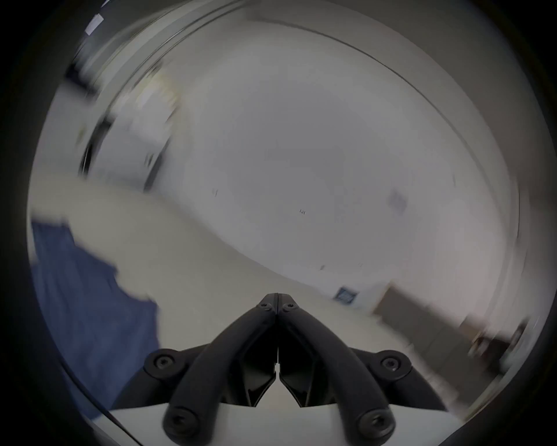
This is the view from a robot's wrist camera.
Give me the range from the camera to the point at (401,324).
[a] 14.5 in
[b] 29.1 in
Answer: b
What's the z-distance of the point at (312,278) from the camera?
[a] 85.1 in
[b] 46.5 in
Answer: b
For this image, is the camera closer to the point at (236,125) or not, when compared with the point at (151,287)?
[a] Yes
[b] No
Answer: b
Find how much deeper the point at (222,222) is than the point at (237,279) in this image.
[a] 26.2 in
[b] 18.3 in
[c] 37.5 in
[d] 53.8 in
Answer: b
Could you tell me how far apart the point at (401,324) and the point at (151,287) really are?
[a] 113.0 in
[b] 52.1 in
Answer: b
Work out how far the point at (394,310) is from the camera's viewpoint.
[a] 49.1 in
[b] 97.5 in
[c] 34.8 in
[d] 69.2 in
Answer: c
